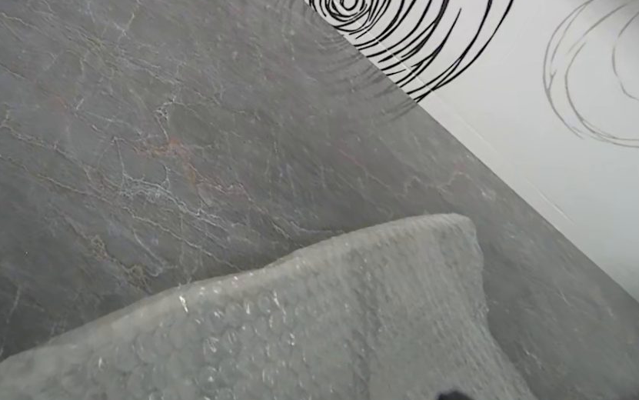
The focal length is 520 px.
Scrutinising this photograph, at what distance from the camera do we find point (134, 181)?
255 mm

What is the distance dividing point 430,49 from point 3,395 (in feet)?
1.673

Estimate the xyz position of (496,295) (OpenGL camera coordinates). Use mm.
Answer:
(140, -70, -508)

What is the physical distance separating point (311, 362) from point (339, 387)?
2.1 cm

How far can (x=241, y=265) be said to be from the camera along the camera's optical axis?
289 mm

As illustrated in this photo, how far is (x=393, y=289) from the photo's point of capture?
1.287ft

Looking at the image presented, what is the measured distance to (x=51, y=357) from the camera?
19.1cm

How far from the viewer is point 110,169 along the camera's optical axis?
246 mm

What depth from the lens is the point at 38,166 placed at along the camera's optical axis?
0.215 m

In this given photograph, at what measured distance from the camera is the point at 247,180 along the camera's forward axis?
1.066ft

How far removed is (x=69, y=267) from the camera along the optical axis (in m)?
0.210

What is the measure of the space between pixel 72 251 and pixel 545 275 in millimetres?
523

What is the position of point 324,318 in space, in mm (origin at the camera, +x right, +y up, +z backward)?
(-2, -62, -322)

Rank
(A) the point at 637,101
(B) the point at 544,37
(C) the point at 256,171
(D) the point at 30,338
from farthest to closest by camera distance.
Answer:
(A) the point at 637,101
(B) the point at 544,37
(C) the point at 256,171
(D) the point at 30,338

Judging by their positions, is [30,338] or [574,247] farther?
[574,247]

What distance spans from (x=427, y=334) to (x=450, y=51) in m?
0.299

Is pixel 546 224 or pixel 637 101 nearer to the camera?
pixel 637 101

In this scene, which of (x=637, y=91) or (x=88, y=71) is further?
(x=637, y=91)

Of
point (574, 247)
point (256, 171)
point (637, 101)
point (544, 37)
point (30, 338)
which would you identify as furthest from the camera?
point (574, 247)

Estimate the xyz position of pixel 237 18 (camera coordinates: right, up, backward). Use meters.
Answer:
(-0.066, 0.138, -0.404)

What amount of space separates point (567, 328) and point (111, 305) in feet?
1.609

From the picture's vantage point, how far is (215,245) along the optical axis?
11.06 inches
